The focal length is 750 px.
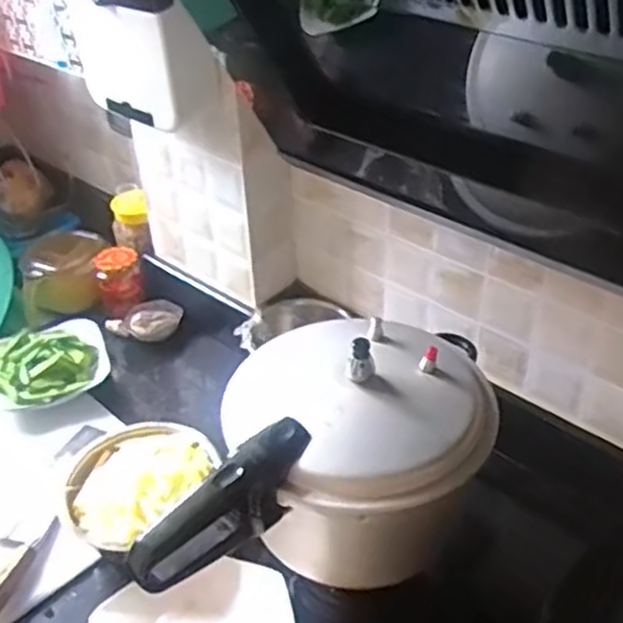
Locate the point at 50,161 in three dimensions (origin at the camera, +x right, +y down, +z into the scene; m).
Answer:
(-0.480, -0.276, 1.393)

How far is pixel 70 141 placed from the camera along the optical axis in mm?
1368

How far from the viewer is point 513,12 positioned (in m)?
0.87

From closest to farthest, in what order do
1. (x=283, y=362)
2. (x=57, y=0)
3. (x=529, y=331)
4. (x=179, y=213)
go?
1. (x=283, y=362)
2. (x=529, y=331)
3. (x=57, y=0)
4. (x=179, y=213)

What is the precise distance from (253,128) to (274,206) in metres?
0.14

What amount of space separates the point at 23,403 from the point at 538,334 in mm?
714

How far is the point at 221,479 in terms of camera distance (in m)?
0.66

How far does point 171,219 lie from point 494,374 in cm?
55.4

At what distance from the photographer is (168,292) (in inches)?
49.05

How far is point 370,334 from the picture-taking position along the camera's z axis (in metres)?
0.80

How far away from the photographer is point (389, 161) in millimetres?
1151

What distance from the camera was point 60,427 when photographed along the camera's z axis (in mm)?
1072

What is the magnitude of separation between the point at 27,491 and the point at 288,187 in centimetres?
54.4

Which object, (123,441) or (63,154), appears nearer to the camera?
(123,441)

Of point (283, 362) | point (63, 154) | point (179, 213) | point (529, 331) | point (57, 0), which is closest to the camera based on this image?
point (283, 362)

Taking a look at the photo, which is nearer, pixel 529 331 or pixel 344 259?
pixel 529 331

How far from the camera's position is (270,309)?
3.661 ft

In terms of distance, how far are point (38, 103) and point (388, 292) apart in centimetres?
73.4

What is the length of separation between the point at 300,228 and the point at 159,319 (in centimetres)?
30.1

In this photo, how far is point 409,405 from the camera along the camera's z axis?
2.383ft

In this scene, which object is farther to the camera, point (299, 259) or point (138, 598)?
point (299, 259)

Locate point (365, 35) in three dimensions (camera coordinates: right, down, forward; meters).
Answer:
(0.091, -0.467, 1.273)

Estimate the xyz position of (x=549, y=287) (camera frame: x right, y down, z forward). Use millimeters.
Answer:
(271, -27, 852)
